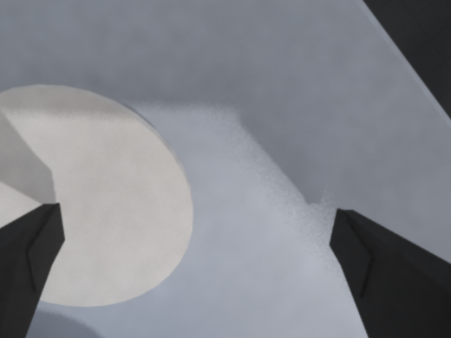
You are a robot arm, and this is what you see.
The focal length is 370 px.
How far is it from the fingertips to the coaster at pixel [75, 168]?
4.5 cm
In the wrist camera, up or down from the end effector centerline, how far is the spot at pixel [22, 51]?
up: 5.4 cm
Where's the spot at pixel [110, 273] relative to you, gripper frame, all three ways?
left: 3.4 cm, down: 3.0 cm and forward: 1.1 cm
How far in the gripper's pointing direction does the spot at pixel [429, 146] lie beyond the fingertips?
1.0 cm
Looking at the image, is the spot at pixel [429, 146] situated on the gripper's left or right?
right
